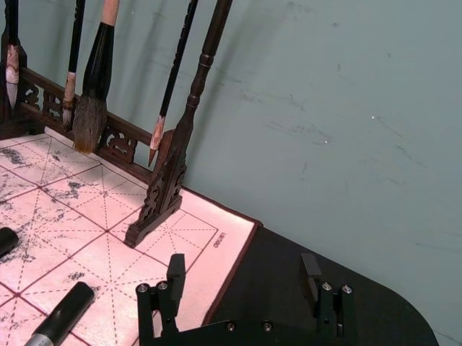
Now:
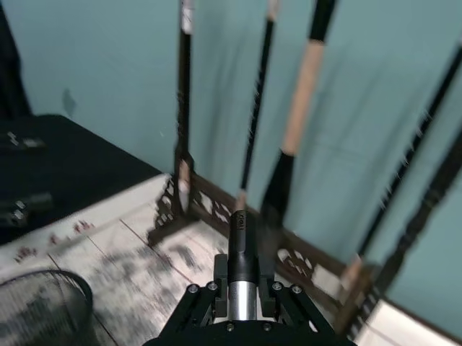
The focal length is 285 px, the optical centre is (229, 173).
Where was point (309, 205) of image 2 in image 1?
[146, 121]
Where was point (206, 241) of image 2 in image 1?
[39, 148]
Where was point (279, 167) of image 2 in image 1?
[99, 37]
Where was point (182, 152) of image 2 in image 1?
[10, 38]
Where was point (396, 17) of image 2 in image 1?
out of view
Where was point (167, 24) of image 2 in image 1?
out of view
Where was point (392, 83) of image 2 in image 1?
[207, 11]
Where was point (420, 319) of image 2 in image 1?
[224, 207]
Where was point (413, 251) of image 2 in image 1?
[222, 154]
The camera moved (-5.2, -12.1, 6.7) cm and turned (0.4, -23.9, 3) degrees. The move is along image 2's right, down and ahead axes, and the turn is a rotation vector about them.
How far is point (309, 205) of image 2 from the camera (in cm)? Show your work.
Same point in image 1: (146, 121)
Lens distortion: small
With the camera's turn undone = (146, 121) rotated by (-0.4, 23.9, -3) degrees = (265, 126)
Shift in y = 126 - 205 = -79 px
Pixels from centre = 126 - 173 = -47 px
Depth = (focal length * move down - pixels from centre * move ahead) / shift = (285 * (-12.1) - (-47) * 6.7) / (-79) = (-3448.5 - (-314.9)) / (-79) = -3133.6 / (-79) = 39.7 cm
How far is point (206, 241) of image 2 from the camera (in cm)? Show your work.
Same point in image 1: (39, 148)
Lens distortion: small
With the camera's turn undone = (39, 148) rotated by (-0.4, 23.9, -3) degrees = (179, 159)
Shift in y = 159 - 241 = -82 px
Pixels from centre = 159 - 173 = -14 px
Depth = (focal length * move down - pixels from centre * move ahead) / shift = (285 * (-12.1) - (-14) * 6.7) / (-82) = (-3448.5 - (-93.8)) / (-82) = -3354.7 / (-82) = 40.9 cm
